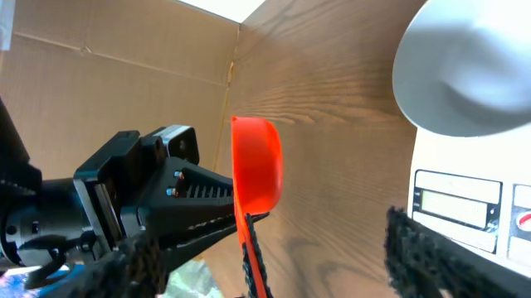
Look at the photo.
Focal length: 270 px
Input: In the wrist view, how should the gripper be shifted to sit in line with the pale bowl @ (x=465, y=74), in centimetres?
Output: 16.1 cm to the right, 3.6 cm up
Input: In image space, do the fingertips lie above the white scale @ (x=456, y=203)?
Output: no
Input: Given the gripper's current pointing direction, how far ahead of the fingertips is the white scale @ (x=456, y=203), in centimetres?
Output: 11.2 cm
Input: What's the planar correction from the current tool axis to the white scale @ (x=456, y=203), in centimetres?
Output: 16.0 cm to the right, 6.3 cm down
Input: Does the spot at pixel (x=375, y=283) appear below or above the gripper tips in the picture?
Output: below
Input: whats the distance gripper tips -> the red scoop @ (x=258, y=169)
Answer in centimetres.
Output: 5.7 cm
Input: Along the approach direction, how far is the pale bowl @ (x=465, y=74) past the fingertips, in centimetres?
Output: 14.8 cm
